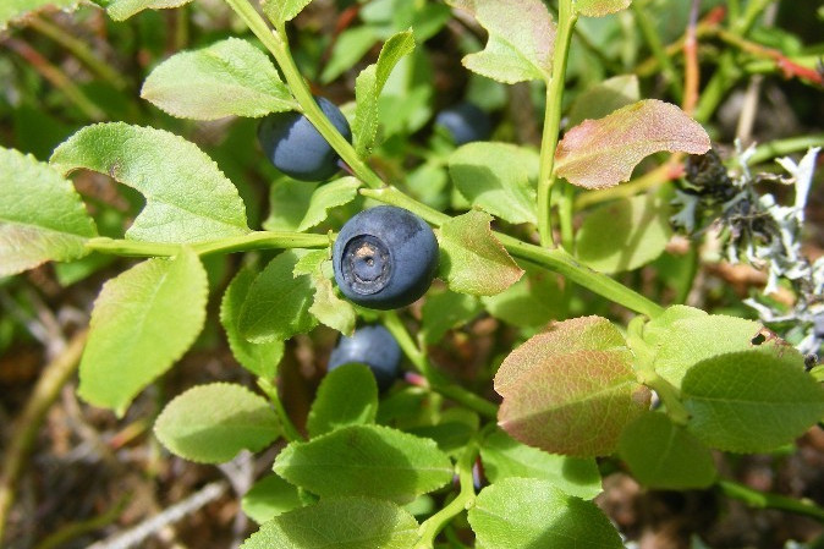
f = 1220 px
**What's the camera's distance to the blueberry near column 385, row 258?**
3.3 inches.

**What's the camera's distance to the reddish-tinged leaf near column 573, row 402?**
3.3 inches.

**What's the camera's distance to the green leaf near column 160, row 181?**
3.5 inches.

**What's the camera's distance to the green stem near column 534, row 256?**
3.7 inches.

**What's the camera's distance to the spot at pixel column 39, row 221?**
3.2 inches.

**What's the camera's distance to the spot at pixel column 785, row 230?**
4.4 inches.

